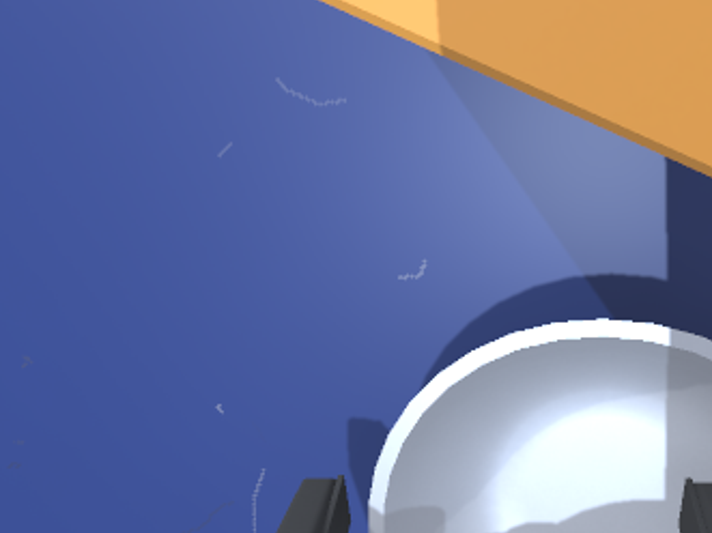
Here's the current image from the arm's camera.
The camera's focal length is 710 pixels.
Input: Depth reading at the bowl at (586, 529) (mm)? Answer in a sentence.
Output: The z-distance from the camera to the bowl at (586, 529) is 144 millimeters.
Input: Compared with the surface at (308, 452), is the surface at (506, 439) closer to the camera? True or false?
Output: True.
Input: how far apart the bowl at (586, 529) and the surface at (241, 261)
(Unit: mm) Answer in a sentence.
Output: The real-world distance between the bowl at (586, 529) and the surface at (241, 261) is approximately 94 millimeters.
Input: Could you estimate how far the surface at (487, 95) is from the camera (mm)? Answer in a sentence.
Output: Measured from the camera, the surface at (487, 95) is 133 millimeters away.
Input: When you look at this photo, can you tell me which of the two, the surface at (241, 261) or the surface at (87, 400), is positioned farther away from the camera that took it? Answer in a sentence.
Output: When the surface at (241, 261) and the surface at (87, 400) are compared by camera distance, the farther is the surface at (87, 400).
